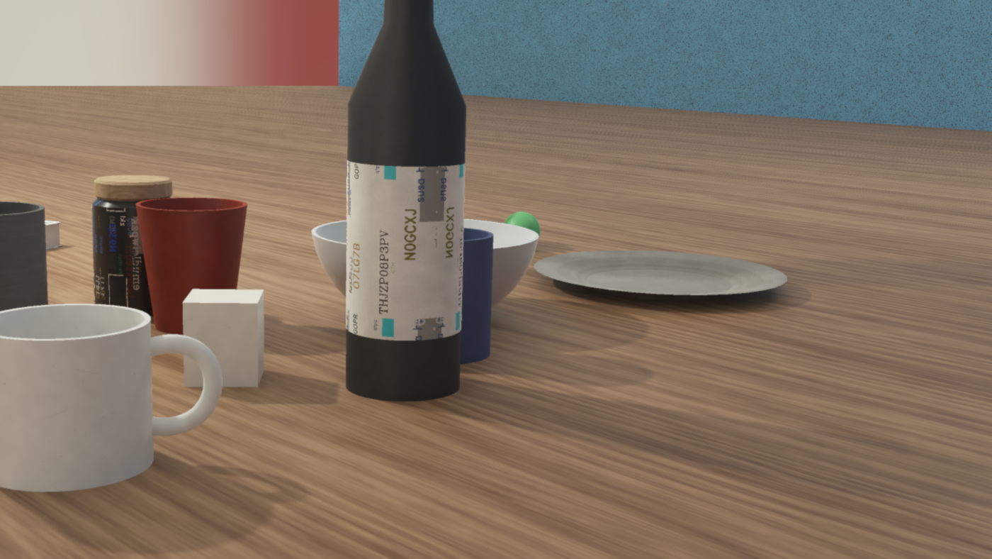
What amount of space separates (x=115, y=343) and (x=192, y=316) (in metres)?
0.18

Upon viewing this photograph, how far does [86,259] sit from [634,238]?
64.1 centimetres

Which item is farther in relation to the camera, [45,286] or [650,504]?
[45,286]

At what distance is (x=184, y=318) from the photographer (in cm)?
81.1

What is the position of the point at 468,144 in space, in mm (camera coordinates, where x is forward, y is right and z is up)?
(2930, -64, 316)

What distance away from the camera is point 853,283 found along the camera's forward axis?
4.157 feet

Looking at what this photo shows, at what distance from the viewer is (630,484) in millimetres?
659

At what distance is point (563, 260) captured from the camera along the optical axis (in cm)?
127.3

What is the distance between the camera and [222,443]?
70.7cm

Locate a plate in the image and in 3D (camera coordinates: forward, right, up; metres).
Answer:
(660, 274), at (1.260, 0.166, 0.005)

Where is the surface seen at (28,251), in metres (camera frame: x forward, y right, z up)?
(0.869, -0.324, 0.019)

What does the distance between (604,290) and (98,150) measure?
5.324ft

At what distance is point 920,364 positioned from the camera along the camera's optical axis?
0.94 m

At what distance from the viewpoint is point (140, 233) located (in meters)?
0.96

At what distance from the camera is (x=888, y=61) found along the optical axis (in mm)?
4361

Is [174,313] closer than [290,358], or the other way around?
[290,358]

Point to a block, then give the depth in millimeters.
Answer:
[226, 334], 816 millimeters

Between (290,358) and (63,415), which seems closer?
(63,415)

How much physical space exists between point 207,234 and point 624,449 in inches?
15.42
